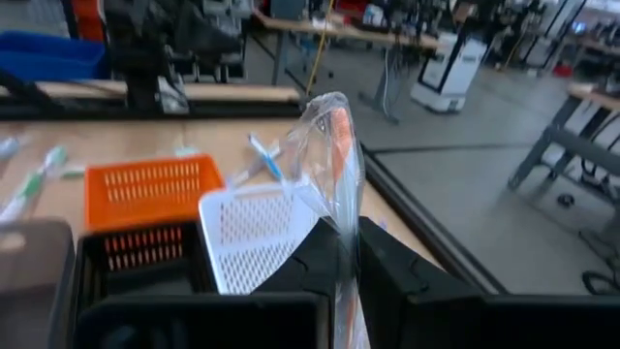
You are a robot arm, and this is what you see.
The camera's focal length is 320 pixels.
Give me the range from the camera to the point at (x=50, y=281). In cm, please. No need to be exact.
31

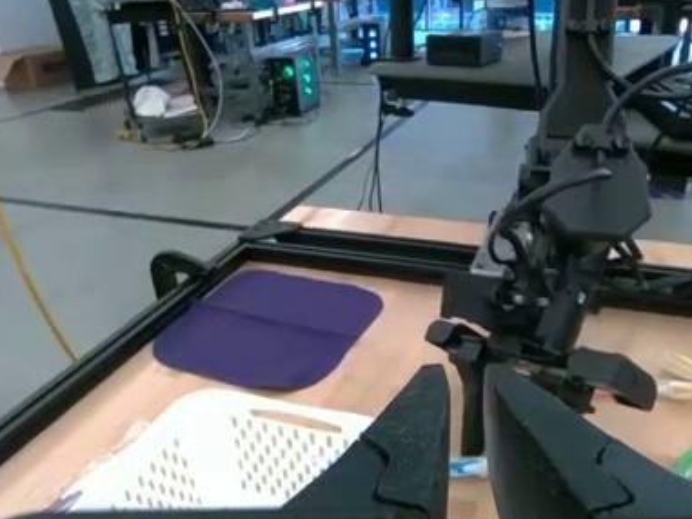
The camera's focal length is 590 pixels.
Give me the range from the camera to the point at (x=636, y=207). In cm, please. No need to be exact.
33

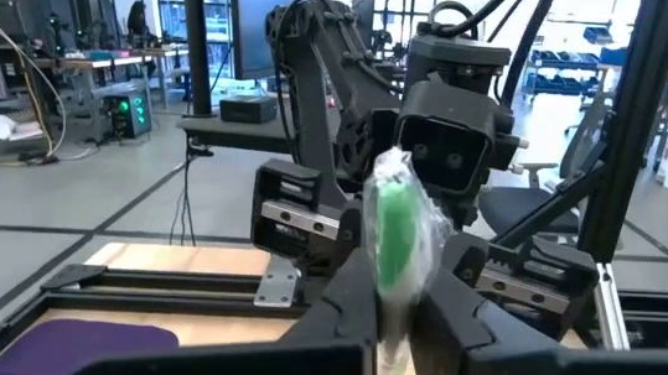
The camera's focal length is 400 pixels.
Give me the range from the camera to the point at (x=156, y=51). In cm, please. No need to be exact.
478

